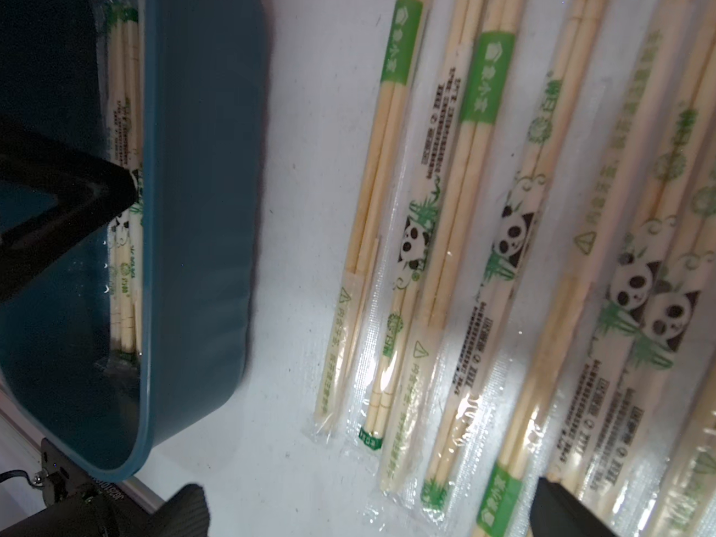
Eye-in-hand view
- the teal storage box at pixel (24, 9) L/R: Left.
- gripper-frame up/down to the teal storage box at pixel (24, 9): Up: 13 cm.
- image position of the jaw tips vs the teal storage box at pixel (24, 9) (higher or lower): Lower.
